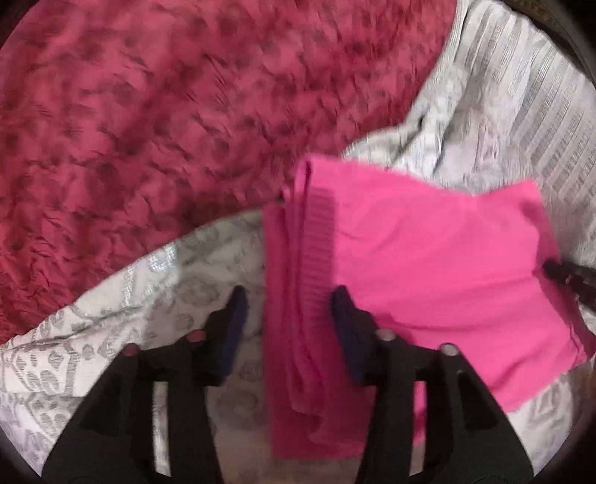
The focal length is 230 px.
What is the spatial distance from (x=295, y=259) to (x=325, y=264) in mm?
15

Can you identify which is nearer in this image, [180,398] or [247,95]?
[180,398]

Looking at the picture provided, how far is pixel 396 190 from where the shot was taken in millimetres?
138

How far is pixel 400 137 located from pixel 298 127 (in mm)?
104

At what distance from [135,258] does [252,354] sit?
4.11 inches

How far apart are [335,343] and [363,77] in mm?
181

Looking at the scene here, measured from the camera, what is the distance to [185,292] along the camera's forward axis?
125mm

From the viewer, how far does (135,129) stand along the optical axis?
0.297 feet

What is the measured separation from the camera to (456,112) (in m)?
0.16

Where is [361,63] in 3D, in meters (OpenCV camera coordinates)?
(0.053, -0.131, 0.130)

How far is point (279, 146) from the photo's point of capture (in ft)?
0.48

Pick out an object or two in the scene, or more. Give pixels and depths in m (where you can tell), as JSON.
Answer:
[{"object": "dark red textured blanket", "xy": [157, 123], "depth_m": 0.096}, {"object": "white patterned bedspread", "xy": [495, 123]}]

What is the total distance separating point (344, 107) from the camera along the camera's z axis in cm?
15.0

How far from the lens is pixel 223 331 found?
0.263 ft

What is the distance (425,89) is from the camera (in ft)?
0.55

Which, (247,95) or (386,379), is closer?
(386,379)

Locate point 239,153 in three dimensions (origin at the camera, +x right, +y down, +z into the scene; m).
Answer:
(-0.033, -0.052, 0.135)

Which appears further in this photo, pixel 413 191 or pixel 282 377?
pixel 413 191
